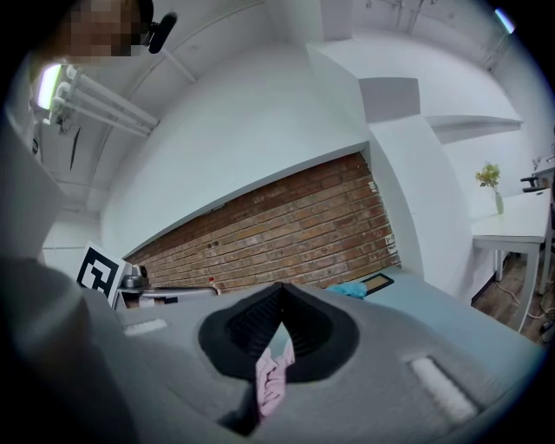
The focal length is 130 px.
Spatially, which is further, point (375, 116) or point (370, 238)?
point (370, 238)

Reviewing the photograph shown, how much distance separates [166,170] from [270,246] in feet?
3.518

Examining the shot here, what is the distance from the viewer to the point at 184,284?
0.925 meters

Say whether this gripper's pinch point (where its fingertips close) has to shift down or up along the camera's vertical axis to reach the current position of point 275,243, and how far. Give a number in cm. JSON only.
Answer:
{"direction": "down", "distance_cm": 9.2}

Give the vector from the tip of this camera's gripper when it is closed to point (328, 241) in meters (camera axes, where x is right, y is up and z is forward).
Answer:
(0.269, -0.073, 0.577)

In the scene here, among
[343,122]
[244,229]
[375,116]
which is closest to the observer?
[375,116]

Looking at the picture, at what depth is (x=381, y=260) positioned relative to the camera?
1.980 ft

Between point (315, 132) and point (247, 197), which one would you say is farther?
point (247, 197)

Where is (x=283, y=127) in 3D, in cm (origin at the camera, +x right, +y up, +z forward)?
(1.7, 49.8, 63.8)

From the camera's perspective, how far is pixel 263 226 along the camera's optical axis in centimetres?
77.7

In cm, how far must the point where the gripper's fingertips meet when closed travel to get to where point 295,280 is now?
68.6

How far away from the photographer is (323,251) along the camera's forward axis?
68.6 cm

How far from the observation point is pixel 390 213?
1.893 ft

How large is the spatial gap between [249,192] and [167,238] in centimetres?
93.9

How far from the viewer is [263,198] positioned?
0.787 m

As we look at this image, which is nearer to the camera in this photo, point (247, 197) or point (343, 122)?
point (343, 122)

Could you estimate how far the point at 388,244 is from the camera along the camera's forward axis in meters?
0.598

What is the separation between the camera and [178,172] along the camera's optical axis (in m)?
0.821

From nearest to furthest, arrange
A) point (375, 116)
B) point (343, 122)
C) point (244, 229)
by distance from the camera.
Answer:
point (375, 116)
point (343, 122)
point (244, 229)

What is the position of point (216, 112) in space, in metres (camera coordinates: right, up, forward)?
(-0.481, 0.802, 0.773)

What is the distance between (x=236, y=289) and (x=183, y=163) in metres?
0.989

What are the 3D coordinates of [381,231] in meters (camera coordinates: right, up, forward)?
(0.554, -0.075, 0.615)

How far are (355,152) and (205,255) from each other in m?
1.177

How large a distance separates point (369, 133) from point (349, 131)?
103 millimetres

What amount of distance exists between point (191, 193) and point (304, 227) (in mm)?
759

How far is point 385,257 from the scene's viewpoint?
59.8 cm

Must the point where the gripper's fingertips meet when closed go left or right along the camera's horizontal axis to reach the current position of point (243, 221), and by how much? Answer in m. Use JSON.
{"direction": "left", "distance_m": 0.226}
